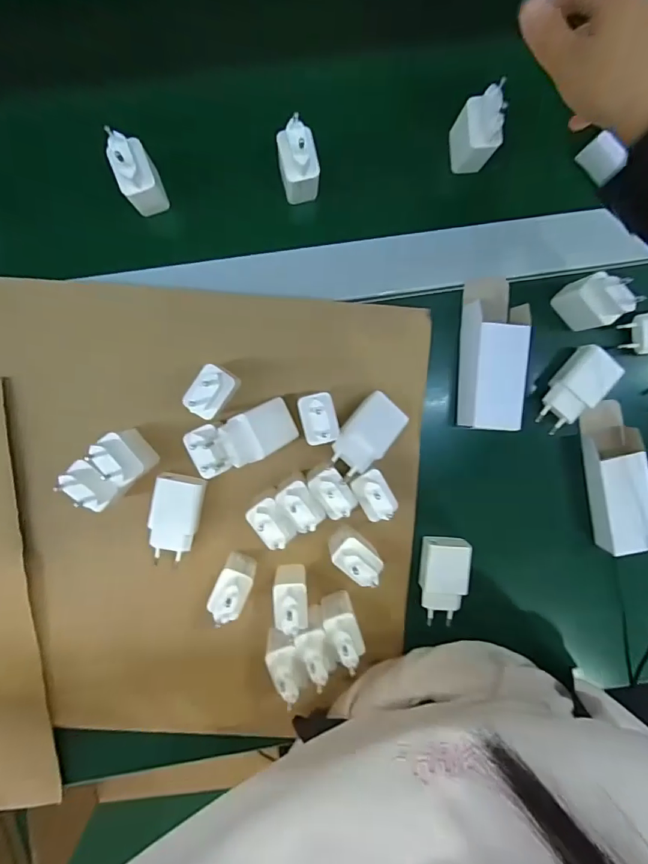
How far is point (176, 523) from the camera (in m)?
0.385
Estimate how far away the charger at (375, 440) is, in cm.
38.7
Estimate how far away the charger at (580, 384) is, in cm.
40.9
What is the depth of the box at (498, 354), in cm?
40.0
